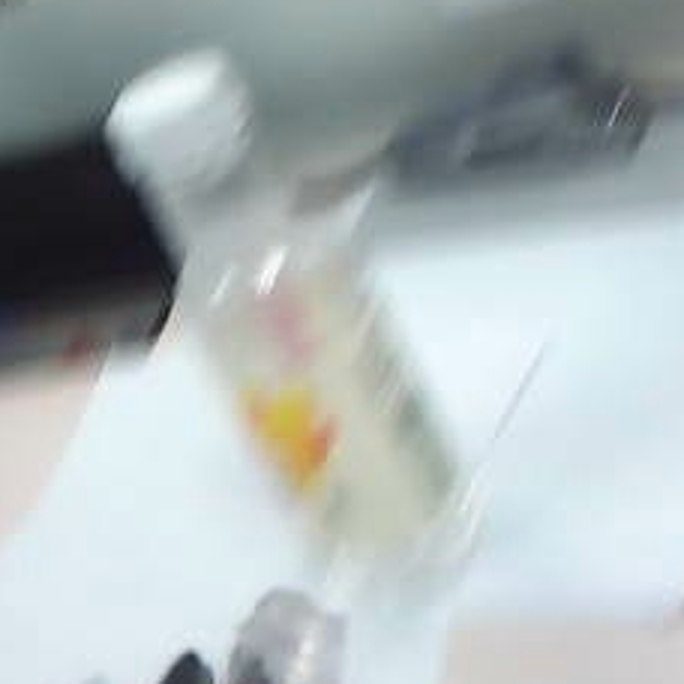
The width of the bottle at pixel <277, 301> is 5 cm.
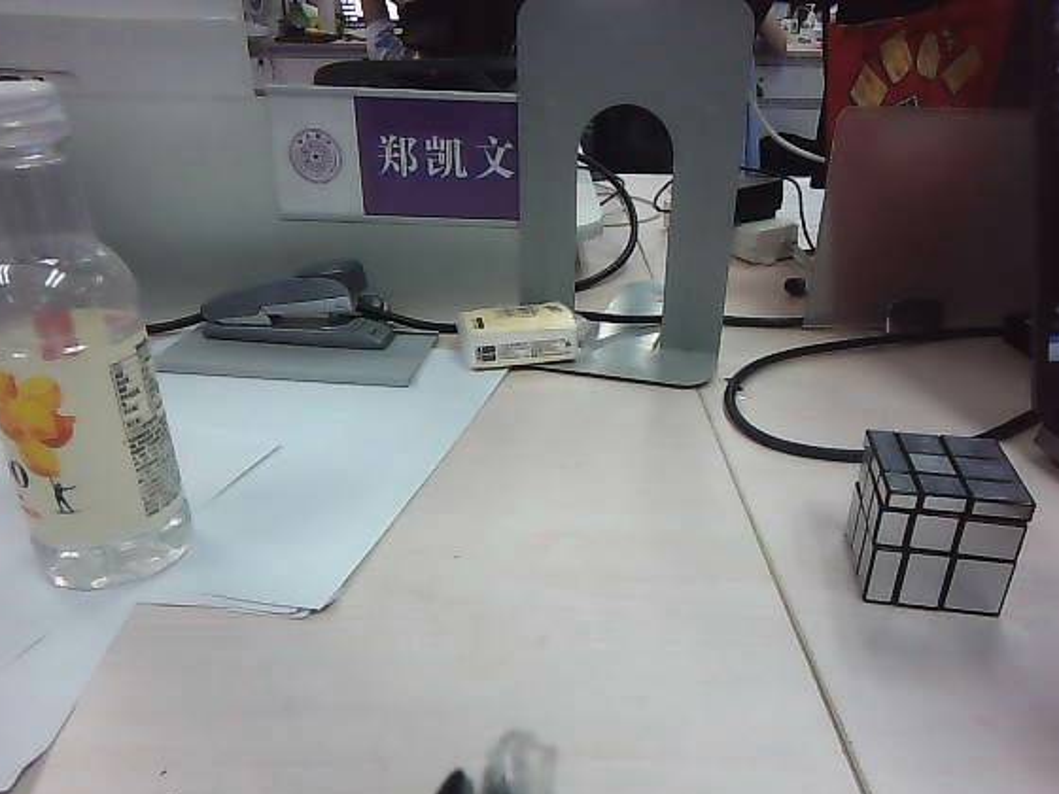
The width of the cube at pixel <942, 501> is 7 cm.
